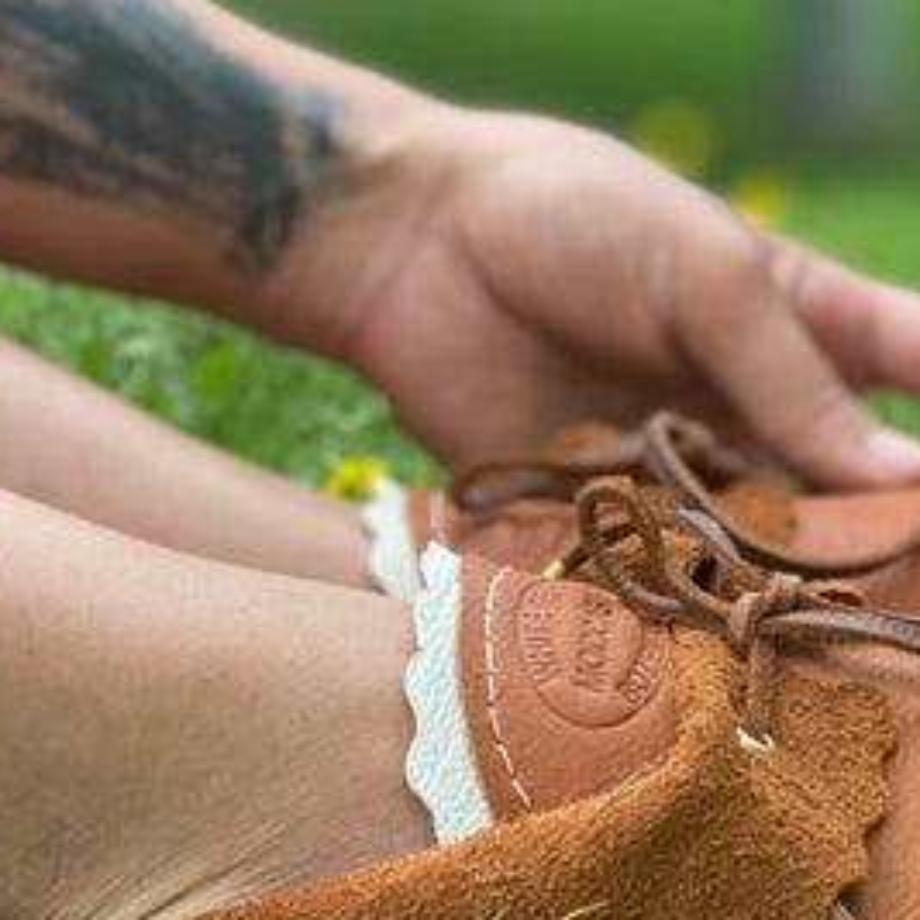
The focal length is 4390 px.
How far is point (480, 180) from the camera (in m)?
0.856
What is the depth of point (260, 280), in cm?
86.9
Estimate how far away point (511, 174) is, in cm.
85.2
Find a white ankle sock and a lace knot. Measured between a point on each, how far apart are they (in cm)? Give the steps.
White ankle sock: pixel (442, 708), depth ≈ 67.5 cm
Lace knot: pixel (832, 611), depth ≈ 70.9 cm
Difference across the image ≈ 6.5 cm
Depth difference = 70.9 - 67.5 = 3.4 cm
Distance = sqrt(difference across the image^2 + depth difference^2) = sqrt(6.5^2 + 3.4^2) = 7.3 cm
